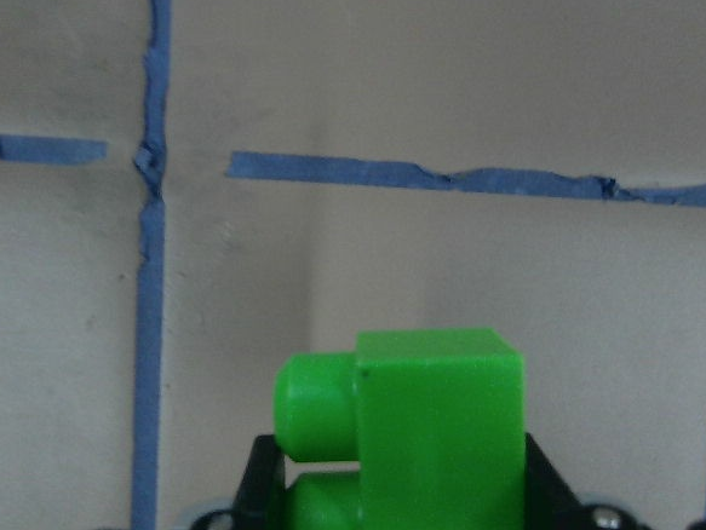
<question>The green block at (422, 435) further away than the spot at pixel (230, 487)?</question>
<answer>No</answer>
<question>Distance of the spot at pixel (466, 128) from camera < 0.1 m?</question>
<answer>No</answer>
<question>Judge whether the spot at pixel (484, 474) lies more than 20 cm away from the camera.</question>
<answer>No</answer>
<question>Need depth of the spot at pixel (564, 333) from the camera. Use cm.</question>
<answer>23.0 cm</answer>
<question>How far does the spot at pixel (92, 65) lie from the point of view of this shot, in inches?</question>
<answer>8.3 in</answer>
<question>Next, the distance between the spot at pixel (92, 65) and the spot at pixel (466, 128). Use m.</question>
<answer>0.145 m</answer>
